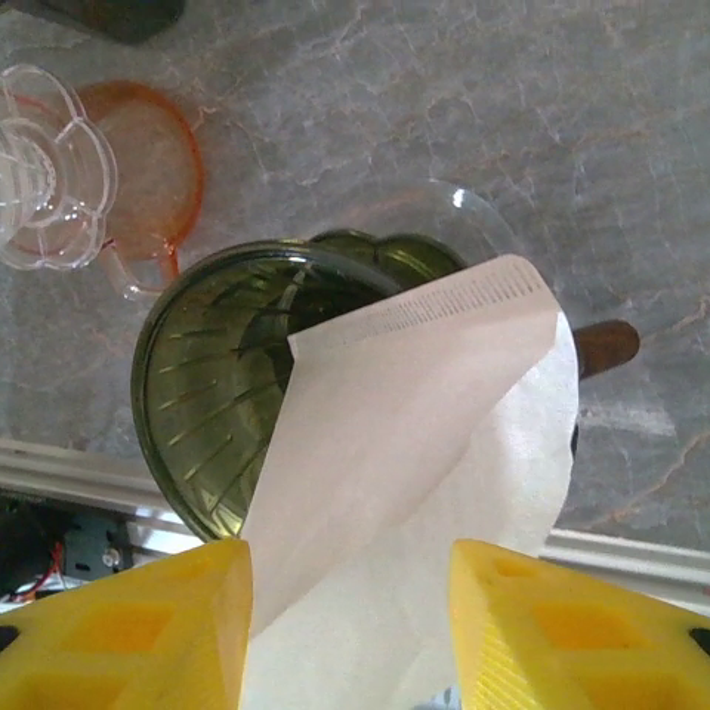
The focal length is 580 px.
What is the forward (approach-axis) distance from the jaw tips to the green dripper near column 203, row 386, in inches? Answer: It's 3.7 in.
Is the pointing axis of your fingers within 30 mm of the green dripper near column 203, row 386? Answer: No.
